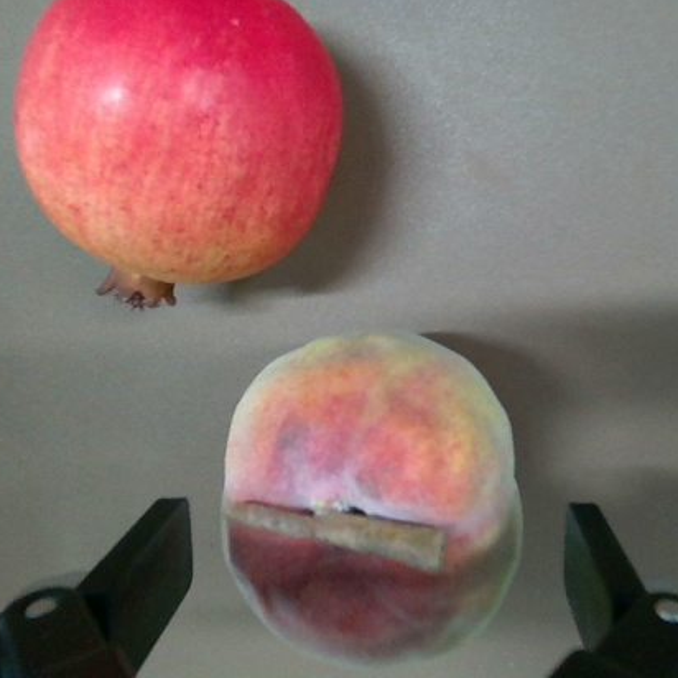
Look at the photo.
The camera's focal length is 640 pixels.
The TCP must translate sideways to align with the pomegranate seen at (178, 92), by 40mm left.
